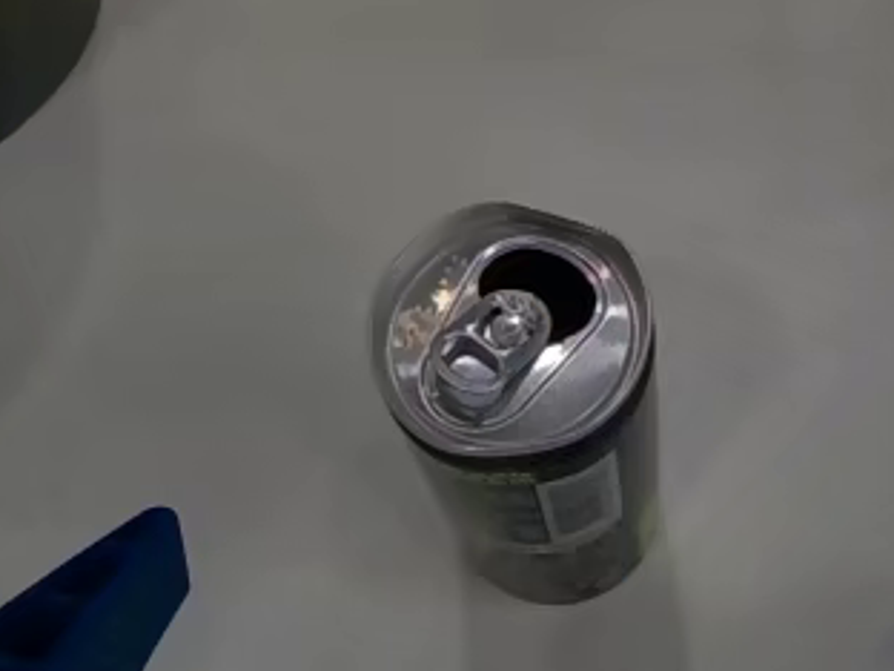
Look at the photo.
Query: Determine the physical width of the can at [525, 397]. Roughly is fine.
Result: 5 centimetres.
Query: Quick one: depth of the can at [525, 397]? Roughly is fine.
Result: 20 centimetres.
